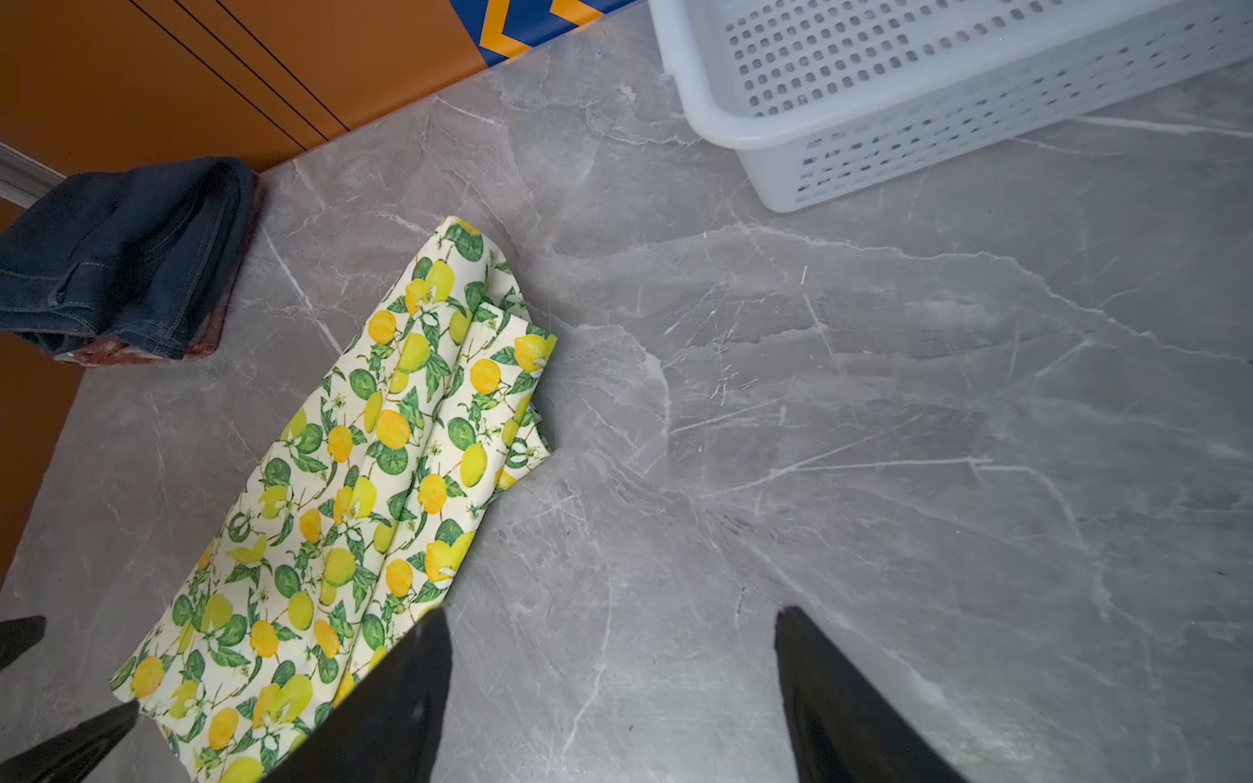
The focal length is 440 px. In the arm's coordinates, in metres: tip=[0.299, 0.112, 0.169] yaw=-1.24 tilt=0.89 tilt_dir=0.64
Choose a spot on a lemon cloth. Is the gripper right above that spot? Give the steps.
Lemon cloth: at (337, 550)
Going straight down, the gripper lands at: (716, 588)
Error right in the image ≈ -0.224 m
Error up in the image ≈ 0.021 m
Image right, in the arm's axes = (cos(yaw), sin(yaw)) = (cos(-1.24), sin(-1.24)) = (0.325, -0.946)
Image up, in the arm's axes = (-sin(yaw), cos(yaw)) = (0.946, 0.325)
Move = error right · image right + error up · image up = -0.224 · (0.325, -0.946) + 0.021 · (0.946, 0.325) = (-0.053, 0.219) m
New position = tip + move = (0.299, 0.112) + (-0.053, 0.219) = (0.246, 0.331) m
Length of the move = √((-0.053)² + 0.219²) = 0.225 m
Lined up (within 0.02 m)? 0.225 ≥ 0.02, so no
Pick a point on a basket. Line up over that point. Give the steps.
Basket: at (759, 58)
Going straight down, the gripper lands at: (716, 588)
Error right in the image ≈ 0.064 m
Error up in the image ≈ 0.330 m
Image right, in the arm's axes = (cos(yaw), sin(yaw)) = (cos(-1.24), sin(-1.24)) = (0.325, -0.946)
Image up, in the arm's axes = (-sin(yaw), cos(yaw)) = (0.946, 0.325)
Move = error right · image right + error up · image up = 0.064 · (0.325, -0.946) + 0.330 · (0.946, 0.325) = (0.333, 0.047) m
New position = tip + move = (0.299, 0.112) + (0.333, 0.047) = (0.632, 0.159) m
Length of the move = √(0.333² + 0.047²) = 0.336 m
Lined up to begin with (within 0.02 m)? 0.336 ≥ 0.02, so no
